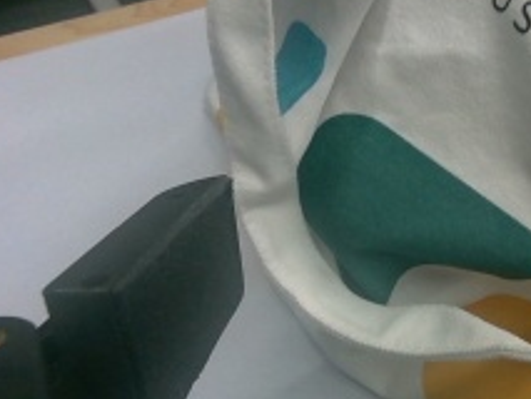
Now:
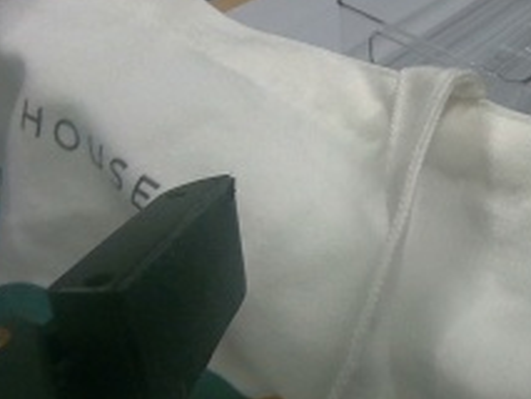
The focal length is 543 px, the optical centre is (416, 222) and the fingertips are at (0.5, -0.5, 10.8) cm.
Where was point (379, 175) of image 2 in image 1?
out of view
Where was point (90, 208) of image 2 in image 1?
[468, 51]
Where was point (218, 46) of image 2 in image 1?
out of view
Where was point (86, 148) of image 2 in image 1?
out of view
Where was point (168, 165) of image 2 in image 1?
out of view
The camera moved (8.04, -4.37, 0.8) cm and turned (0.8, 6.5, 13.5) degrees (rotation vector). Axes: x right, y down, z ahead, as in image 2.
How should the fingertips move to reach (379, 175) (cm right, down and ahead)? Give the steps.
Match in image 1: out of view, so can't triangulate
Estimated depth ≈ 15.9 cm
Right of the camera = (x - centre x) × depth / focal length = (379 - 416) × 15.9 / 543 = -1.1 cm
Down from the camera = (y - centre y) × depth / focal length = (175 - 222) × 15.9 / 543 = -1.4 cm
From the fingertips = (right, down, depth) - fingertips = (-1.1, -1.4, 15.9) - (0.5, -0.5, 10.8) = (-1.6, -0.9, 5.1) cm
Between the fingers? no
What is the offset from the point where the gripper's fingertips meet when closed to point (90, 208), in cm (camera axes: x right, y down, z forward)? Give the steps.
Match in image 1: (468, 51)
Lens distortion: small
Corrected for the turn = (468, 51) rotated by (-0.8, -6.5, -13.5) degrees = (366, 59)
Shift in x = 366 - 90 = 276 px
Pixels from centre = 366 - 416 = -50 px
Depth = (focal length × move right - pixels from centre × move ahead) / shift = (543 × 8.04 - (-50) × 0.8) / 276 = (4365.72 - (-40)) / 276 = 4405.72 / 276 = 16.0 cm
Right of the camera = (x - centre x) × depth / focal length = (90 - 416) × 16.0 / 543 = -9.6 cm
Down from the camera = (y - centre y) × depth / focal length = (208 - 222) × 16.0 / 543 = -0.4 cm
From the fingertips = (right, down, depth) - fingertips = (-9.6, -0.4, 16.0) - (0.5, -0.5, 10.8) = (-10.1, 0.1, 5.2) cm
Between the fingers? no
